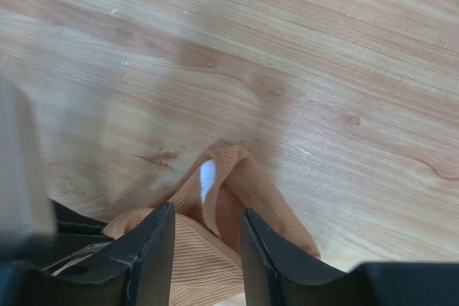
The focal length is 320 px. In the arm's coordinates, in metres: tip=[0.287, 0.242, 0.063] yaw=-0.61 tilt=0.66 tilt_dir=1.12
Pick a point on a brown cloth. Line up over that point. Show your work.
Brown cloth: pixel (206, 281)
Spot straight below the gripper: (214, 199)
Error right in the picture: about -0.006 m
Error up in the picture: about -0.051 m
Picture right, in the arm's axes = (cos(yaw), sin(yaw)) = (cos(-0.61), sin(-0.61)) = (0.820, -0.573)
Picture up, in the arm's axes = (-sin(yaw), cos(yaw)) = (0.573, 0.820)
Move = error right * picture right + error up * picture up = -0.006 * (0.820, -0.573) + (-0.051) * (0.573, 0.820) = (-0.034, -0.038) m
Target = tip + move = (0.287, 0.242) + (-0.034, -0.038) = (0.253, 0.204) m
Distance to move = sqrt((-0.034)^2 + (-0.038)^2) = 0.051 m
Already lined up (within 0.02 m)? 0.051 >= 0.02, so no
